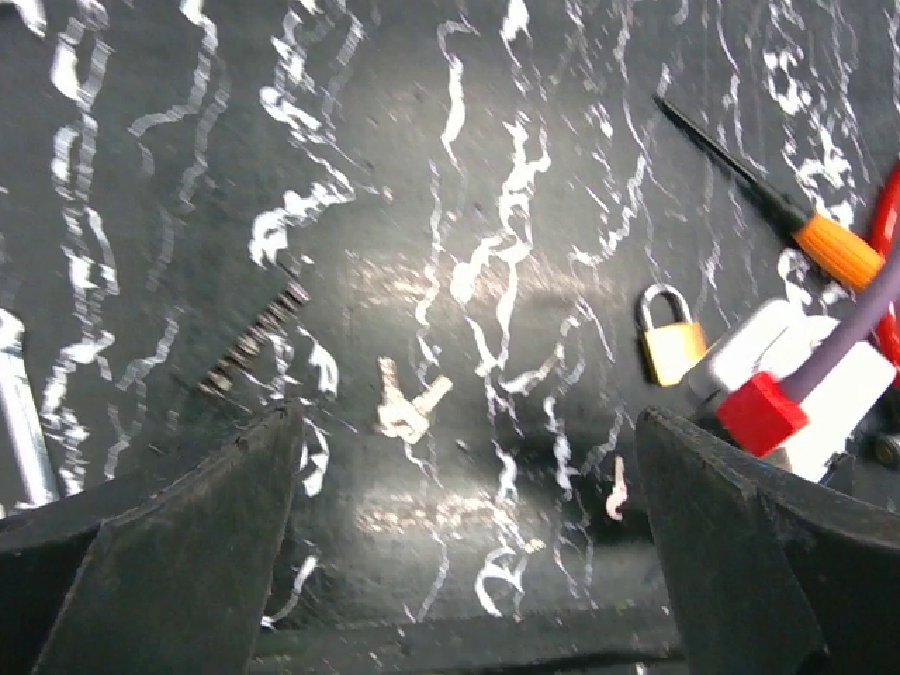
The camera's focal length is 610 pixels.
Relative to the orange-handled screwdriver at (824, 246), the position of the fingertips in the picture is lower.
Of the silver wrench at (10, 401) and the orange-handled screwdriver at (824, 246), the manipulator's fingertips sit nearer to the silver wrench.
